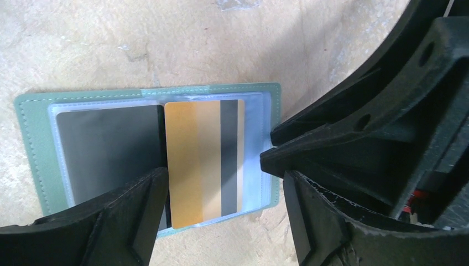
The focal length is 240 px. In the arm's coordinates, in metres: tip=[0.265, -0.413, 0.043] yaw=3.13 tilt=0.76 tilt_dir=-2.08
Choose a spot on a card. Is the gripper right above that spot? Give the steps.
Card: pixel (204, 124)
Going straight down, the gripper lands at: (211, 161)
Offset right in the picture: about -0.005 m
Offset up in the picture: about 0.027 m
Picture right, in the arm's axes = (cos(yaw), sin(yaw)) = (cos(3.13), sin(3.13)) = (-1.000, 0.012)
Picture up, in the arm's axes = (-sin(yaw), cos(yaw)) = (-0.012, -1.000)
Move = offset right * picture right + offset up * picture up = -0.005 * (-1.000, 0.012) + 0.027 * (-0.012, -1.000) = (0.005, -0.027) m
New position = tip + move = (0.265, -0.413) + (0.005, -0.027) = (0.270, -0.440) m
Length of the move = sqrt(0.005^2 + (-0.027)^2) = 0.027 m
Lined up (within 0.02 m)? 0.027 >= 0.02, so no
